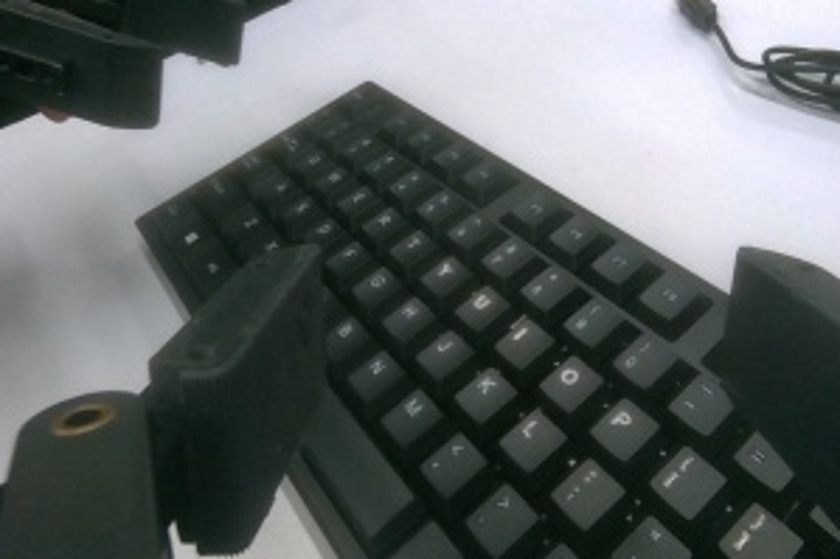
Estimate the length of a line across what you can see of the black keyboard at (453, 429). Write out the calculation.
Physical size ≈ 12.9 cm
Edge pixels: (313, 516), (698, 279)
Size in the image = sqrt((698 - 313)^2 + (516 - 279)^2) = 452 px
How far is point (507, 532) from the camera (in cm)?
14.4
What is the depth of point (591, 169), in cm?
26.1
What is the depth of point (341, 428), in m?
0.17
